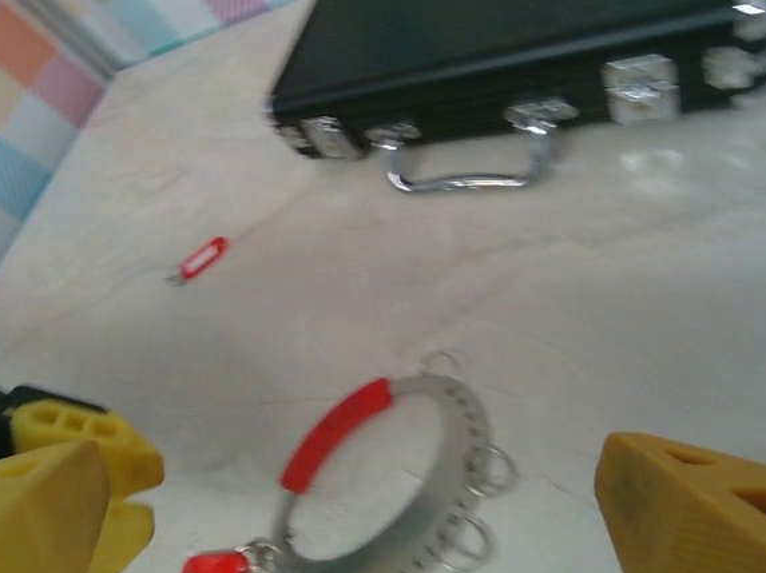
To approach the red-tagged key located at <230, 561> from its side facing away from the gripper, should you come in from the left or right, in the camera's view? Left
Does the red-tagged key located at <230, 561> appear somewhere other than left of the photo's centre? No
